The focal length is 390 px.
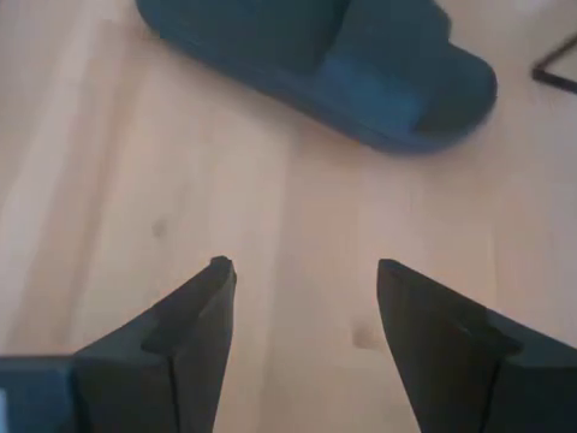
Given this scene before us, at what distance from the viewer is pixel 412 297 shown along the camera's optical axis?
8.5 cm

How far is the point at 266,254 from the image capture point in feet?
0.715

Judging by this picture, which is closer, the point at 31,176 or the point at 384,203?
the point at 31,176

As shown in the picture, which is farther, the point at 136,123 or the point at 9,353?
the point at 136,123

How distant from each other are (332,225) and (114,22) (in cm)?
18.5

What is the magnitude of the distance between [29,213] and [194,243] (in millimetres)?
83

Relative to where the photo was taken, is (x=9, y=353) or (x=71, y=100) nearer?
(x=9, y=353)

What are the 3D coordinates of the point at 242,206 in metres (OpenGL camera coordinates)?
(-0.026, 0.006, -0.223)

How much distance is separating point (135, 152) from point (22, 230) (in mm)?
69

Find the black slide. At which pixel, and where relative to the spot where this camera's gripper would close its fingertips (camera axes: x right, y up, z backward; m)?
[348,60], offset (0.024, 0.098, -0.093)

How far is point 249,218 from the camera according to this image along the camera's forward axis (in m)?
0.222

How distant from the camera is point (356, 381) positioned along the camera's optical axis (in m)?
0.209

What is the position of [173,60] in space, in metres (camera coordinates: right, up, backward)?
(-0.072, 0.097, -0.242)

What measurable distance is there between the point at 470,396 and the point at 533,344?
1.3cm

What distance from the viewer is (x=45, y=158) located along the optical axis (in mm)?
203

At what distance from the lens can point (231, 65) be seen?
0.219 m

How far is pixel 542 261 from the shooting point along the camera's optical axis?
0.874ft

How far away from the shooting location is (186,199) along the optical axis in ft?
0.709
